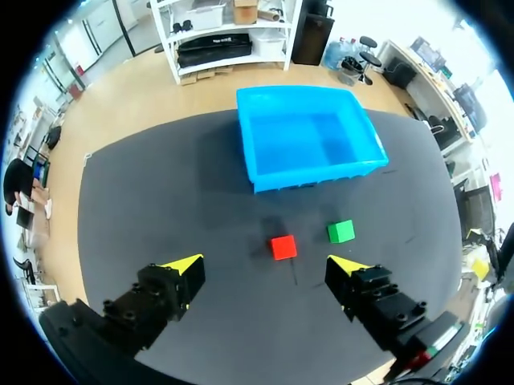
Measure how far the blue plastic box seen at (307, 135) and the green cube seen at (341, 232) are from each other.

18.3 cm

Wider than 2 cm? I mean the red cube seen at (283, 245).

yep

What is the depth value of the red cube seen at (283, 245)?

21.7 cm

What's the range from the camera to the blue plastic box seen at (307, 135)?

29.6 cm

